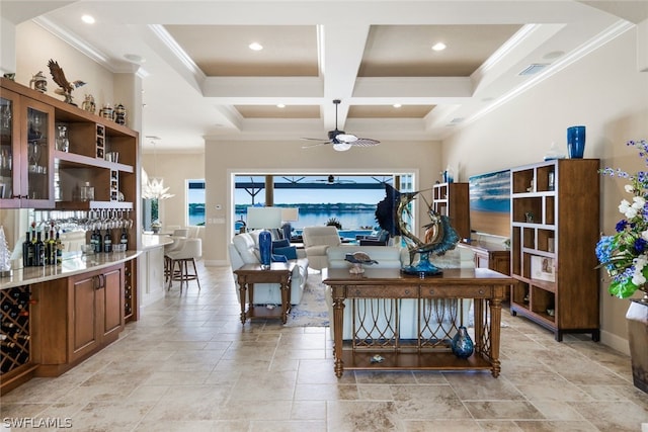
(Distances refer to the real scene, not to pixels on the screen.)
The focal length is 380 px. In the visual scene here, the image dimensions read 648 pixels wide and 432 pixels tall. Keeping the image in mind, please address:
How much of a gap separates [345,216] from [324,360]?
9228 mm

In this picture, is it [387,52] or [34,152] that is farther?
[387,52]

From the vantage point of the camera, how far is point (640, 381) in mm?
2750

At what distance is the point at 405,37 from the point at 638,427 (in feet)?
13.1

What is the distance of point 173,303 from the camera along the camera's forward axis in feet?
17.6

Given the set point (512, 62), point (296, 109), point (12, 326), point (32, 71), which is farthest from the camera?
point (296, 109)

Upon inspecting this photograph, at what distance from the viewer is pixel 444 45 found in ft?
14.8

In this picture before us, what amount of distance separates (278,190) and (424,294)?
9942mm

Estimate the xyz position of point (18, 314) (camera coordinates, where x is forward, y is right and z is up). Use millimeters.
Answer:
(2879, -2333, -751)

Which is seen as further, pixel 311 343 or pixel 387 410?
pixel 311 343

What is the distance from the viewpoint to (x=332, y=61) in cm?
433

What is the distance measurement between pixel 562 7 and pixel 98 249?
502 cm

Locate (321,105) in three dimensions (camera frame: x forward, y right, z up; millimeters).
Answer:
(6398, -43, 1874)

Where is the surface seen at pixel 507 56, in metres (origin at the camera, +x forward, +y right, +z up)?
(4.53, 2.21, 1.92)

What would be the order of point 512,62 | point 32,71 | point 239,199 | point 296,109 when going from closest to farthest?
point 32,71 < point 512,62 < point 296,109 < point 239,199

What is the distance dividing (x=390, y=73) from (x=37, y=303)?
4922 millimetres

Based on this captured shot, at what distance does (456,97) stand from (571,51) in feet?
5.86

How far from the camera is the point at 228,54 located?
15.7 ft

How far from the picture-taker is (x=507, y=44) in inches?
172

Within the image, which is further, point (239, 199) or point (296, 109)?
point (239, 199)

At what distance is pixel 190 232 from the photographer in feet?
30.5

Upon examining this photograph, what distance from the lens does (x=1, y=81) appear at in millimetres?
2527

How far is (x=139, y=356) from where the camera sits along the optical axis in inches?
135
